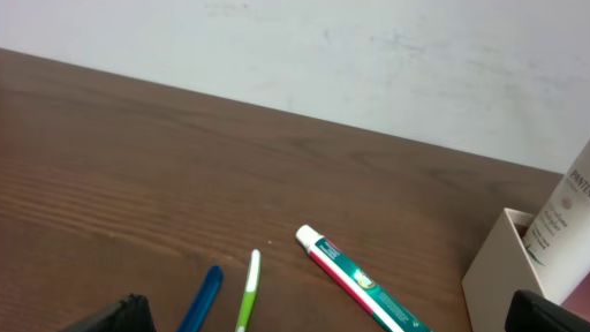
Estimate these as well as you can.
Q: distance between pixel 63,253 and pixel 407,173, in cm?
approx 40.0 cm
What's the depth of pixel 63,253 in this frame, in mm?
I'd estimate 304 mm.
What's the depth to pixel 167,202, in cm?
About 37.8 cm.
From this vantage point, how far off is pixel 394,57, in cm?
Somewhere near 54.8 cm.
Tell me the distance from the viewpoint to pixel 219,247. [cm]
Approximately 33.6 cm.
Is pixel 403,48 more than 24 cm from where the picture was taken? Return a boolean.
True
